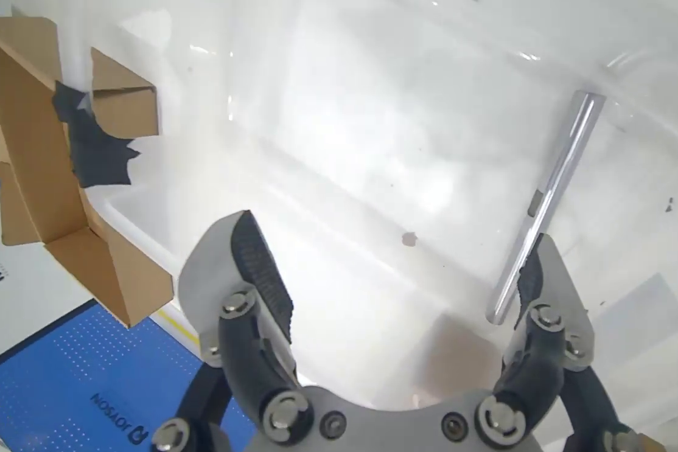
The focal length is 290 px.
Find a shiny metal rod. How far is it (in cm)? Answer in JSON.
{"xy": [586, 107], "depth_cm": 13.3}
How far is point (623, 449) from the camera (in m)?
0.06
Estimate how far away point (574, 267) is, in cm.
17.3
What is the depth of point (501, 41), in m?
0.14
